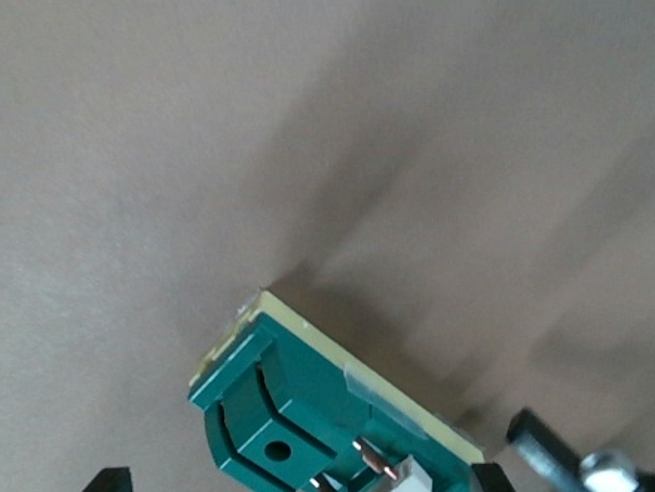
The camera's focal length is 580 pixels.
Q: Which is further off, pixel <100, 427> or pixel <571, 161>?
A: pixel <100, 427>
Q: Which is further off, pixel <452, 0> or pixel <82, 237>?
A: pixel <82, 237>
Q: Determine whether pixel <315, 149> is positioned at a distance of less than 4 in from the camera.
A: No
Q: Is pixel <284, 477> in excess of 10 in from the lens?
A: No
